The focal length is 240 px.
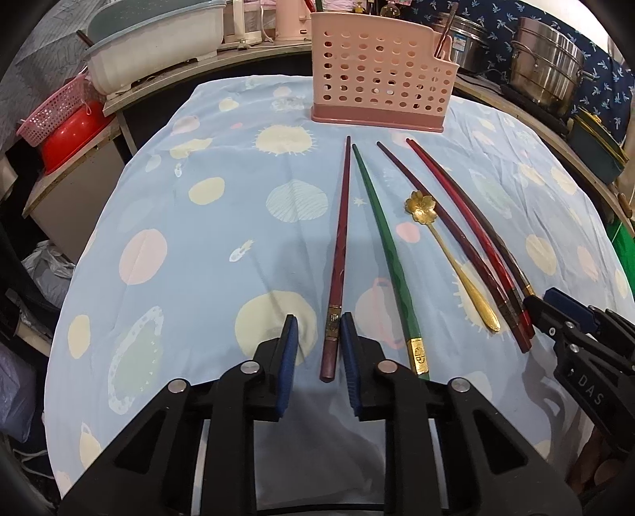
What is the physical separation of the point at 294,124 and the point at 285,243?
0.185 m

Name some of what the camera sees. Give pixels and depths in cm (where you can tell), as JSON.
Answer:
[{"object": "gold band", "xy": [418, 356]}, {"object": "dark maroon chopstick", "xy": [339, 254], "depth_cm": 15.6}]

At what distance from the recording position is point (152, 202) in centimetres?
18.3

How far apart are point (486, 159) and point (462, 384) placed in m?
0.294

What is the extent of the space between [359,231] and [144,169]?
247mm

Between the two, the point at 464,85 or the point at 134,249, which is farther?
the point at 464,85

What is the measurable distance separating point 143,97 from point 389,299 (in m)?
0.625

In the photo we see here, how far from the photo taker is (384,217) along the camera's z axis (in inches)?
6.85

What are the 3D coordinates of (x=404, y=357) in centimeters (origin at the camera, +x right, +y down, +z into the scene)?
(4.6, 5.3, 11.7)

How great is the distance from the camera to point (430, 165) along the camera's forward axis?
21.8 centimetres

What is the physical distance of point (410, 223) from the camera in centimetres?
17.3

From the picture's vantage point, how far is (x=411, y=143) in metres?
0.242

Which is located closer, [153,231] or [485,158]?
[153,231]

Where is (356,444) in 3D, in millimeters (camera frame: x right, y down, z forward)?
(18, 88, 90)

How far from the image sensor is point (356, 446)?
89 millimetres

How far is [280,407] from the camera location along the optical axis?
6.6cm

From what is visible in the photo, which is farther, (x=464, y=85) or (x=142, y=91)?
(x=464, y=85)

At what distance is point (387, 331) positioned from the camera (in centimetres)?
12.6
